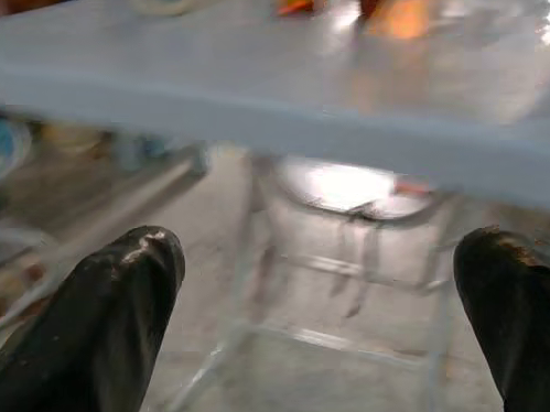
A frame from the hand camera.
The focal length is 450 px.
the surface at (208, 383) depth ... 0.900 metres.
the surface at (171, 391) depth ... 0.888 metres.
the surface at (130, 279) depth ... 0.075 metres.
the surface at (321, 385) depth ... 0.889 metres.
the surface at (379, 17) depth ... 0.477 metres.
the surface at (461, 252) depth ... 0.101 metres.
